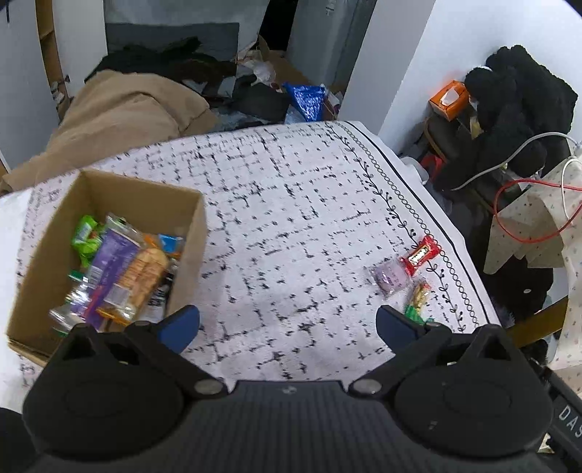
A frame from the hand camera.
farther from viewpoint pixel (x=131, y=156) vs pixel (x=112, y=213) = pixel (x=131, y=156)
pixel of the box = (x=187, y=251)
